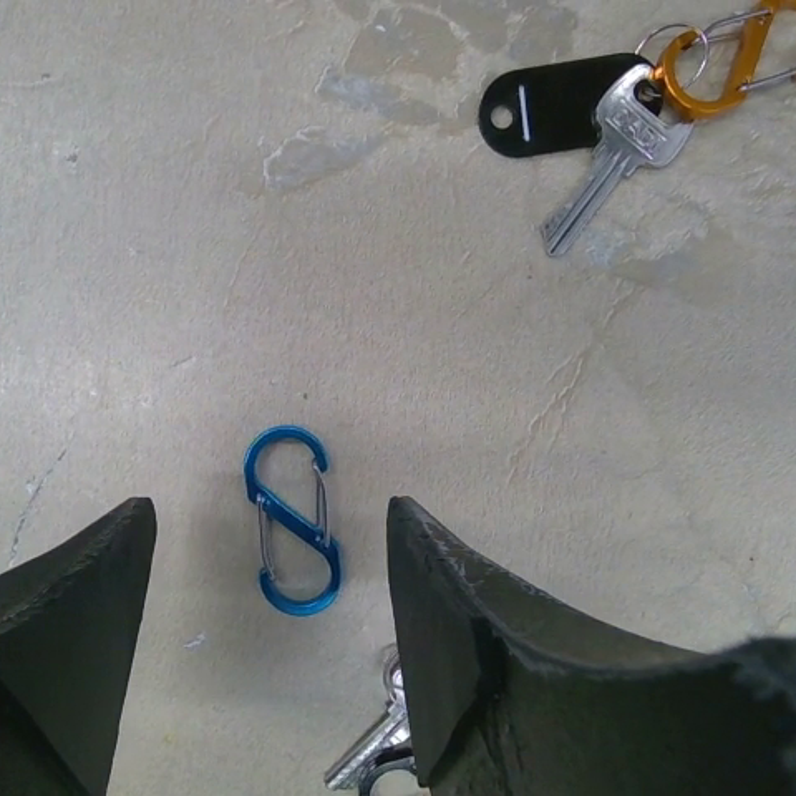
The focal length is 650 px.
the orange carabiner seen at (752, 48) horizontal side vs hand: right
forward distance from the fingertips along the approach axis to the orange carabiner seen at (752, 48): 9.8 cm
